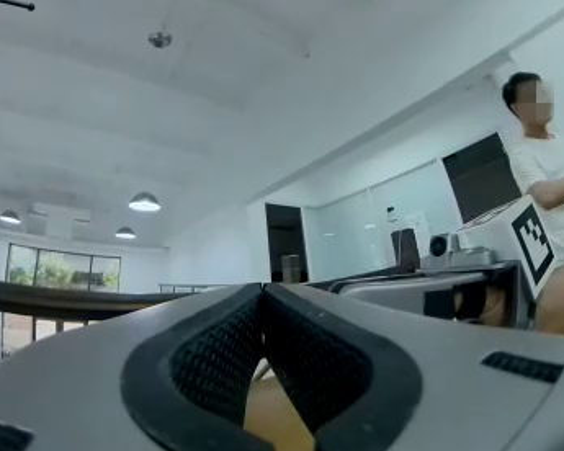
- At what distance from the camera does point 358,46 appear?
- 8.4 feet.
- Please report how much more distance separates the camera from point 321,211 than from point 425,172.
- 5.9 feet.
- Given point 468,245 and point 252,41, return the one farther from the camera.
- Point 252,41.
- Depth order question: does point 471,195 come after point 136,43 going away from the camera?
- Yes.
